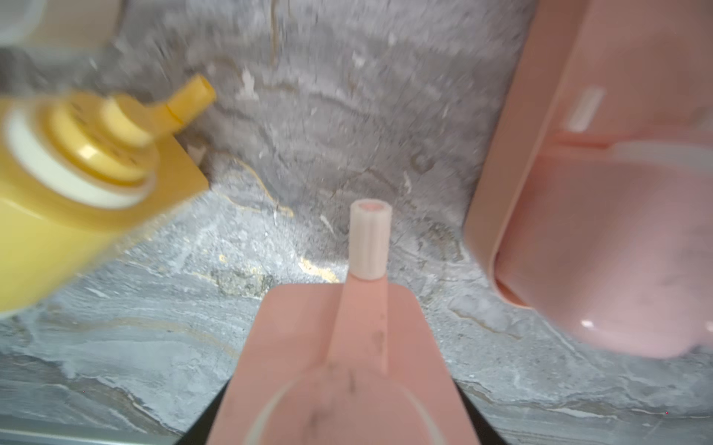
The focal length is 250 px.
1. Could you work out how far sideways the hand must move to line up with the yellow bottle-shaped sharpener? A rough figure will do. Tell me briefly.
My estimate is 72 millimeters left.
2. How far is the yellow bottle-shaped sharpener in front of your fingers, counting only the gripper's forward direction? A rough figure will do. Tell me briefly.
8 millimeters more.
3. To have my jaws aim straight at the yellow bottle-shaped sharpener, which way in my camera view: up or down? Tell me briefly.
Go up.
